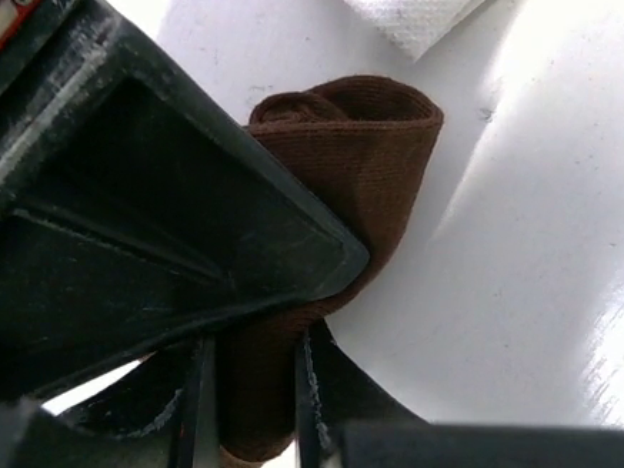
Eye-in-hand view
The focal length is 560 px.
Operator: Give the depth of point 467,317 relative to the camera. Measure in meters. Number only.
Robot: 0.140
Operator: i need the depth for point 234,220
Measure in meters. Number only.
Robot: 0.091
Operator: Quick check: how far is point 144,206 from point 283,189 in meters? Number only.
Robot: 0.022
Operator: Find the distance between point 144,206 and the camera. Measure in meters. Number only.
Robot: 0.081
Operator: how far is point 234,220 from point 29,321 in real life
Measure in meters. Number only.
Robot: 0.035
Operator: How much distance separates the camera from point 113,284 in meters? Number only.
Robot: 0.086
Operator: Give me the range from the camera to point 29,321. Measure in meters. Number only.
Robot: 0.083
Operator: Find the depth of point 203,116. Measure in meters. Number only.
Robot: 0.069
